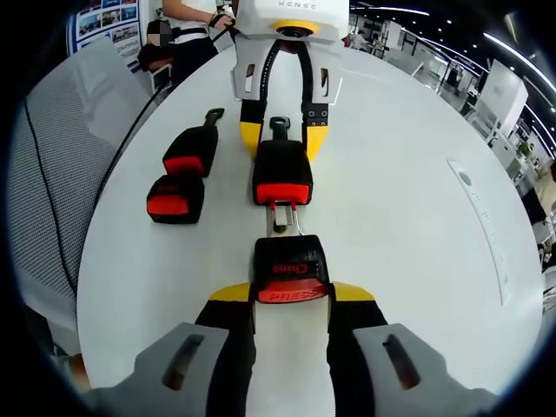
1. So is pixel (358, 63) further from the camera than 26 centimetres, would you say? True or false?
True.
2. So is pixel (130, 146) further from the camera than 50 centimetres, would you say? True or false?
False.
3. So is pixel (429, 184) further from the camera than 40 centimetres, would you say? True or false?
False.
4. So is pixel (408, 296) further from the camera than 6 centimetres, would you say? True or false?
True.
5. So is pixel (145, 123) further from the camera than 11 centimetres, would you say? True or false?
True.
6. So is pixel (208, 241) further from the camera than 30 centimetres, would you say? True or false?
False.
